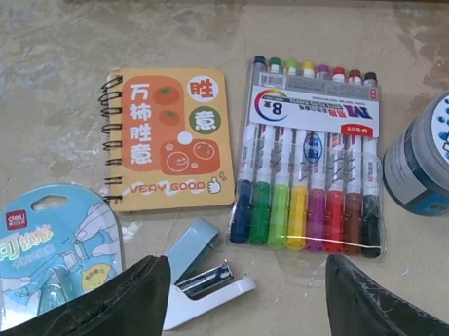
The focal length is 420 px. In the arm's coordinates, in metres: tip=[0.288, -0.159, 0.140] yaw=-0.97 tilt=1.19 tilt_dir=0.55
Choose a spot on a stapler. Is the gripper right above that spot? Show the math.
Stapler: pixel (203, 291)
Spot straight below the gripper: (235, 297)
Gap right in the image ≈ -0.019 m
Gap up in the image ≈ 0.004 m
Image right, in the arm's axes = (cos(yaw), sin(yaw)) = (cos(-0.97), sin(-0.97)) = (0.565, -0.825)
Image up, in the arm's axes = (-sin(yaw), cos(yaw)) = (0.825, 0.565)
Move = gap right × image right + gap up × image up = -0.019 × (0.565, -0.825) + 0.004 × (0.825, 0.565) = (-0.007, 0.018) m
Target = tip + move = (0.288, -0.159) + (-0.007, 0.018) = (0.281, -0.141) m
Distance to move = √((-0.007)² + 0.018²) = 0.019 m
Lined up (within 0.02 m)? 0.019 < 0.02, so yes
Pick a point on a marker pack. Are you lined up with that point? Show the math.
Marker pack: pixel (309, 204)
Spot straight below the gripper: (235, 297)
Gap right in the image ≈ 0.047 m
Gap up in the image ≈ 0.062 m
Image right, in the arm's axes = (cos(yaw), sin(yaw)) = (cos(-0.97), sin(-0.97)) = (0.565, -0.825)
Image up, in the arm's axes = (-sin(yaw), cos(yaw)) = (0.825, 0.565)
Move = gap right × image right + gap up × image up = 0.047 × (0.565, -0.825) + 0.062 × (0.825, 0.565) = (0.078, -0.004) m
Target = tip + move = (0.288, -0.159) + (0.078, -0.004) = (0.366, -0.163) m
Distance to move = √(0.078² + (-0.004)²) = 0.078 m
Lined up (within 0.02 m)? 0.078 ≥ 0.02, so no
